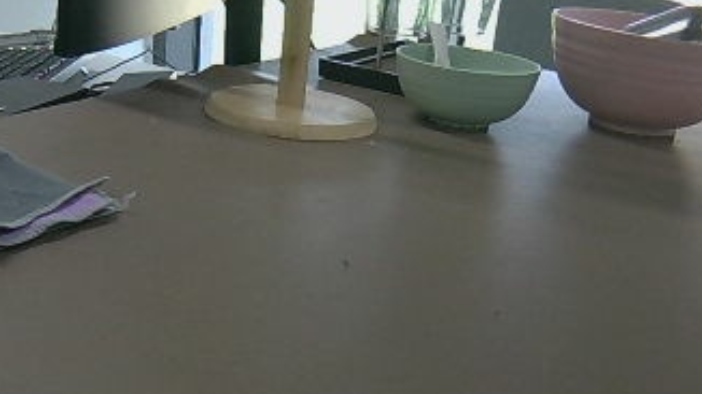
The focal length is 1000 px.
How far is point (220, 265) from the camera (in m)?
0.545
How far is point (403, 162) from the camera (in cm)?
78.3
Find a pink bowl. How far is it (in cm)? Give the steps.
Location: (640, 85)
Endpoints: (629, 131), (652, 37)
Size in the image = √((652 - 629)² + (131 - 37)²) = 97 px
Real size ≈ 9.3 cm
Depth = focal length × real size / size in the image = 1000 × 9.3 / 97 = 95.9 cm
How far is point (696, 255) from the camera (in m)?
0.649
